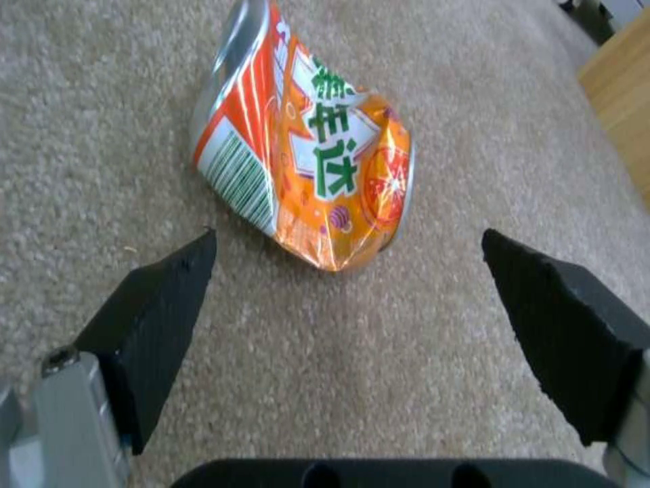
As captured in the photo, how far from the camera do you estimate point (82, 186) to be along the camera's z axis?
0.129 meters

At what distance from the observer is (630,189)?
0.537 m

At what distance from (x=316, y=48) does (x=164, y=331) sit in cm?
19.6

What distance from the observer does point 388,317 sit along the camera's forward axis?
183mm

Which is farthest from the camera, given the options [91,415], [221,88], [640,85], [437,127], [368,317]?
[640,85]

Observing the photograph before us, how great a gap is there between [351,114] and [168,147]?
88mm

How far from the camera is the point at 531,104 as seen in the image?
0.430 meters

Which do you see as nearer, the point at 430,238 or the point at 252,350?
the point at 252,350

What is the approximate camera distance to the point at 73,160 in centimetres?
13.0

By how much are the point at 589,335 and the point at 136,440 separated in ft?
0.353

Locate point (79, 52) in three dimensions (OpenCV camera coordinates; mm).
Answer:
(-111, -65, 146)

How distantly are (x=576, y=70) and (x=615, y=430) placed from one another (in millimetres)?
754

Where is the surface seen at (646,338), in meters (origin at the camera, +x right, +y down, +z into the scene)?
(0.070, 0.016, 0.071)

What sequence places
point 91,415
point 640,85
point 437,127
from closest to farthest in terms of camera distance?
point 91,415 < point 437,127 < point 640,85

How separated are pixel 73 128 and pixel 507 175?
13.42 inches

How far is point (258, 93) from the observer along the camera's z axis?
127mm

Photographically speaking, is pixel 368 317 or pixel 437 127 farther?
pixel 437 127

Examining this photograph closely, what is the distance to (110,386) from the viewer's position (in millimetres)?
68

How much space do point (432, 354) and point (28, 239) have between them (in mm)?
190

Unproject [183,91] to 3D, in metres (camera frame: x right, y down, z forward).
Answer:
(-0.072, -0.058, 0.167)

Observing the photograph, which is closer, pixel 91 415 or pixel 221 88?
pixel 91 415

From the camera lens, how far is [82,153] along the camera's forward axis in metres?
0.133

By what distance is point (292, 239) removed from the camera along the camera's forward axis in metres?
0.141
